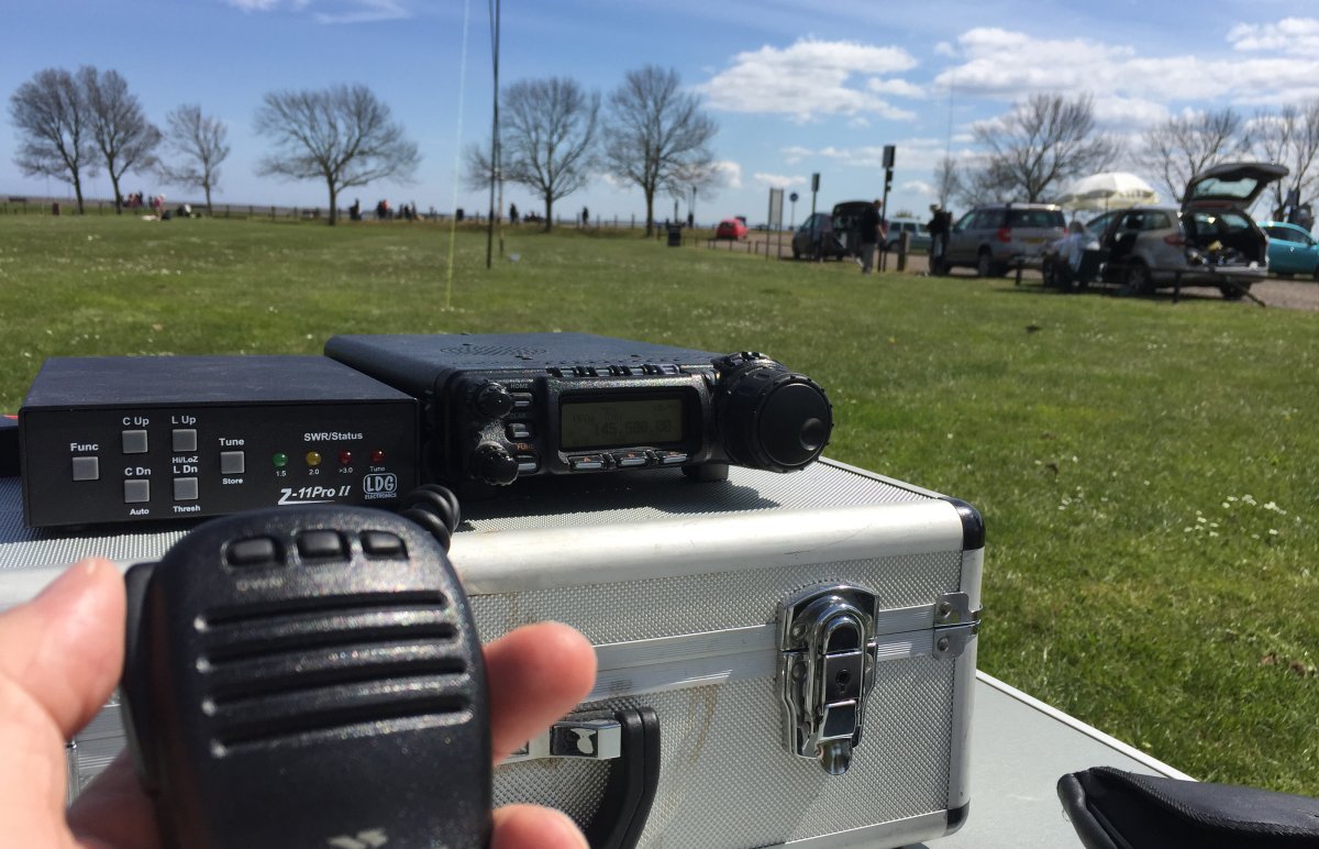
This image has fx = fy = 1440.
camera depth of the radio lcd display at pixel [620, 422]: 54 centimetres
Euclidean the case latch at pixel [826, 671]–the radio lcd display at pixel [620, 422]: 12 centimetres
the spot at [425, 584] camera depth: 33 centimetres
